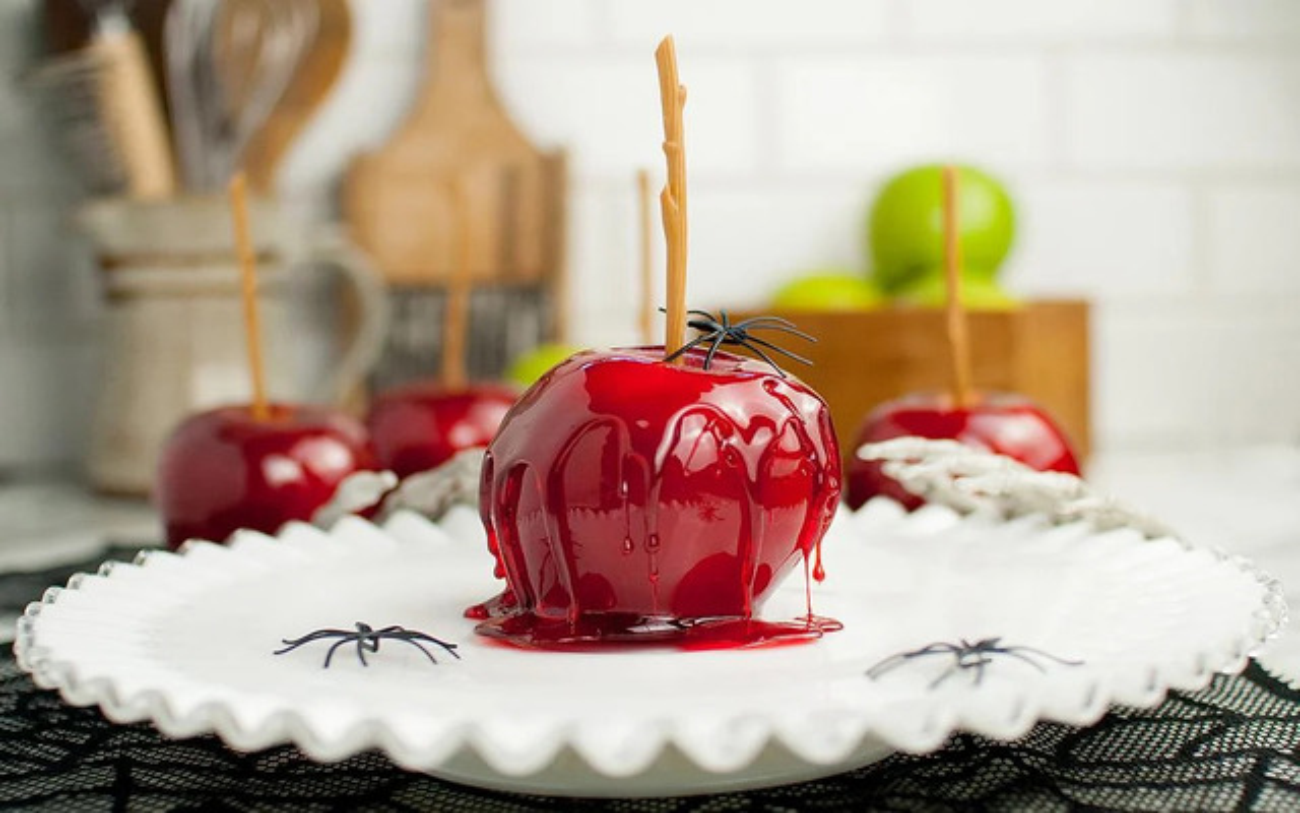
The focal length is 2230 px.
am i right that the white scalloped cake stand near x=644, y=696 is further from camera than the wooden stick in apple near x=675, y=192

no

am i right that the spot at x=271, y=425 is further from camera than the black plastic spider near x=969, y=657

yes

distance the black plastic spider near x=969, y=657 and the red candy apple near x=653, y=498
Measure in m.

Best guess: 0.091 metres.

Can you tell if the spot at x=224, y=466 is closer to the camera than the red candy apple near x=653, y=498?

no

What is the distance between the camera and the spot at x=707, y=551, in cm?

Estimated at 55.8 centimetres.

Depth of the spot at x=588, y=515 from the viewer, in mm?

558 millimetres from the camera.

